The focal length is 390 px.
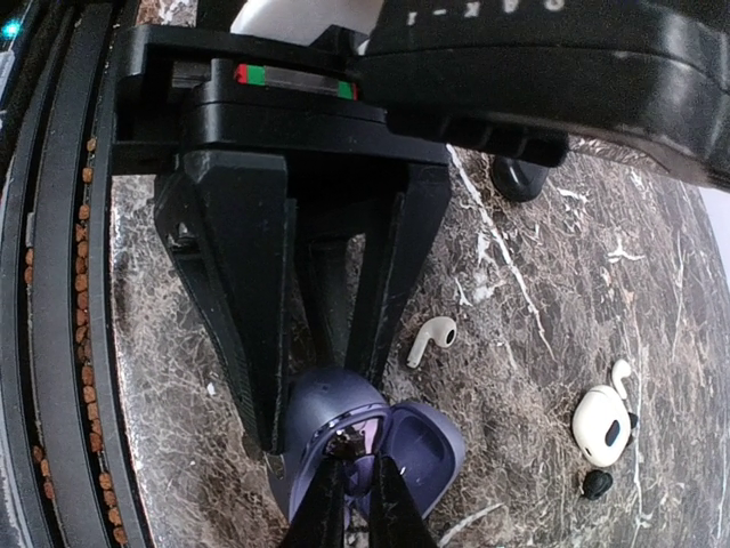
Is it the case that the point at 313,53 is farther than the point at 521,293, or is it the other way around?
the point at 521,293

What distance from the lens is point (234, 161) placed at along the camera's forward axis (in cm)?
6.9

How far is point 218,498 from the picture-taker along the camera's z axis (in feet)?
0.47

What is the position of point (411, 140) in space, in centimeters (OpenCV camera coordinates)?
(1.4, -3.4, 9.5)

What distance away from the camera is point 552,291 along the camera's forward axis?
0.24 metres

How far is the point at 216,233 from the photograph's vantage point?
0.237 feet

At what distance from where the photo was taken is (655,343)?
276mm

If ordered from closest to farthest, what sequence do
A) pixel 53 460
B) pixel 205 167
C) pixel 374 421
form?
1. pixel 205 167
2. pixel 374 421
3. pixel 53 460

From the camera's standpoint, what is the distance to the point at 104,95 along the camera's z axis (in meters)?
0.17

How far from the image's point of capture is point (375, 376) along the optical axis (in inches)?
4.37

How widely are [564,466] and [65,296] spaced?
29.6cm

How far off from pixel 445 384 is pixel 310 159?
14.8 centimetres

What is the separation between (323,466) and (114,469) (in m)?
0.11

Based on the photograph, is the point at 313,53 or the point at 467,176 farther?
the point at 467,176

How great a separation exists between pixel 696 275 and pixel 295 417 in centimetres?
49.4

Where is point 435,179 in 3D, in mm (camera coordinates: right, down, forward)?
(22, -25, 101)

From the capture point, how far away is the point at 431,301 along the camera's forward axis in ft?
0.67
